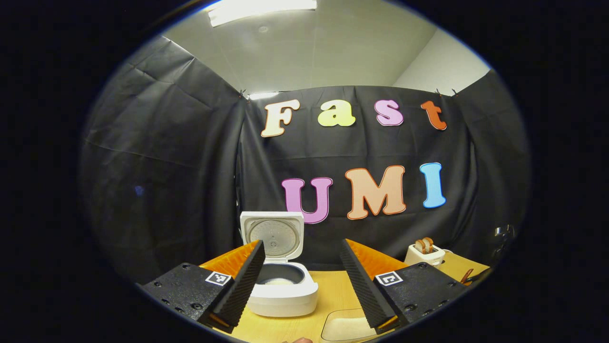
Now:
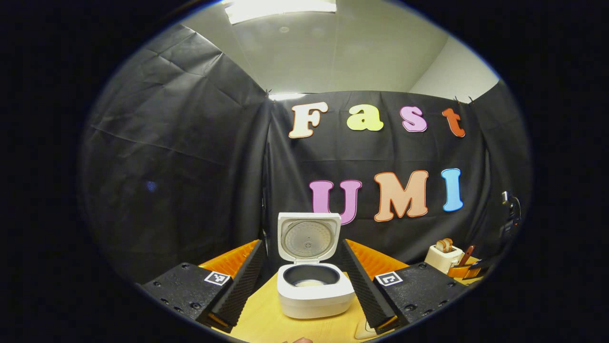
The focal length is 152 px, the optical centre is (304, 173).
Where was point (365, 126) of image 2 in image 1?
[336, 122]
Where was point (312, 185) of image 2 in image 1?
[284, 183]
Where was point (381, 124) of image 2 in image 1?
[353, 119]
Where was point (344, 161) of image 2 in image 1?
[315, 158]
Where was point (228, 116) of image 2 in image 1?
[197, 120]
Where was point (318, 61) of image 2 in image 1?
[296, 58]
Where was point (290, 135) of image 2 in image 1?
[262, 134]
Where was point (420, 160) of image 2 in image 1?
[396, 155]
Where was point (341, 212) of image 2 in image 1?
[313, 211]
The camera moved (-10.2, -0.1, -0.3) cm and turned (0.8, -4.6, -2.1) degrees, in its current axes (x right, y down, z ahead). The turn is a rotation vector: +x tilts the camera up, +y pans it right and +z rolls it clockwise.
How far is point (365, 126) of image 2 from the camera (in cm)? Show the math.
Same point in image 1: (336, 122)
Lens distortion: too large to triangulate
Estimated depth ≈ 87.0 cm
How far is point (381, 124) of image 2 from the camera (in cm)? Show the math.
Same point in image 1: (353, 119)
Lens distortion: too large to triangulate
Estimated depth ≈ 83.8 cm
